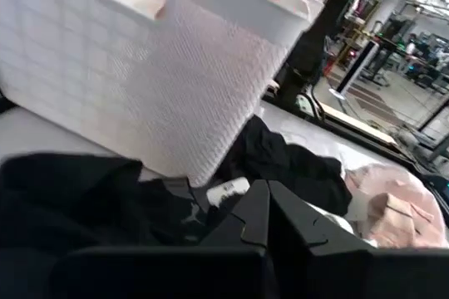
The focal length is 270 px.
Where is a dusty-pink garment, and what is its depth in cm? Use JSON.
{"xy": [405, 224], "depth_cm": 35.8}
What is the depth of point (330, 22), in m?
0.54
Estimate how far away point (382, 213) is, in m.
0.37
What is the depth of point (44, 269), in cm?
13.0
